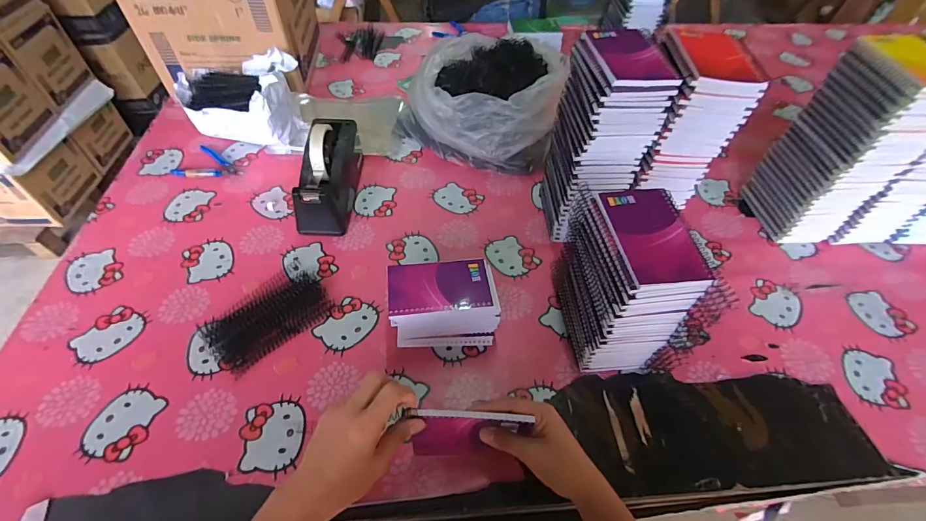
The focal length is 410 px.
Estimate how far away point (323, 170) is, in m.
0.650
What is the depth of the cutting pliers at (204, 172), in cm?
75.7
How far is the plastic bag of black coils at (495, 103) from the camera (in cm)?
82.2
